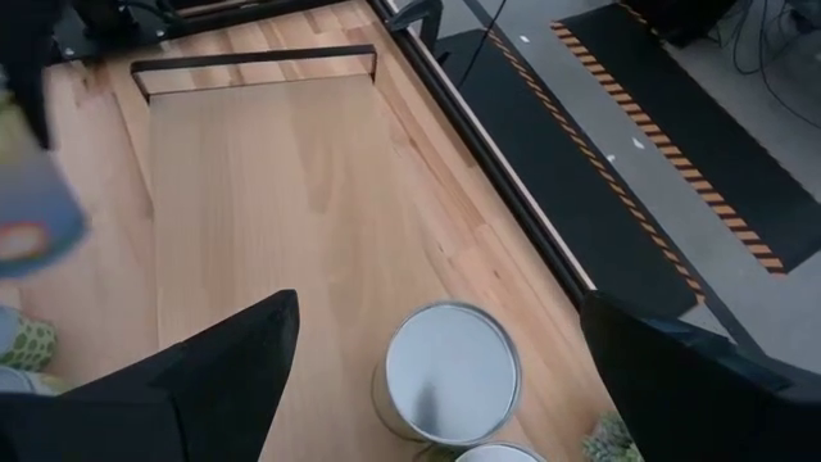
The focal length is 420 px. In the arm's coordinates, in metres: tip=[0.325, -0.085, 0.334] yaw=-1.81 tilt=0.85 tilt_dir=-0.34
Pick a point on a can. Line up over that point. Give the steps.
Can: at (445, 386)
Where the gripper would land: (403, 371)
Offset right in the image: about 0.020 m
Offset up in the image: about -0.006 m
Image right, in the arm's axes = (cos(yaw), sin(yaw)) = (cos(-1.81), sin(-1.81)) = (-0.237, -0.972)
Image up, in the arm's axes = (-sin(yaw), cos(yaw)) = (0.972, -0.237)
Move = offset right * image right + offset up * image up = 0.020 * (-0.237, -0.972) + (-0.006) * (0.972, -0.237) = (-0.011, -0.018) m
New position = tip + move = (0.325, -0.085) + (-0.011, -0.018) = (0.314, -0.103) m
Distance to move = sqrt((-0.011)^2 + (-0.018)^2) = 0.021 m
Lined up before moving (within 0.02 m)? 0.021 >= 0.02, so no
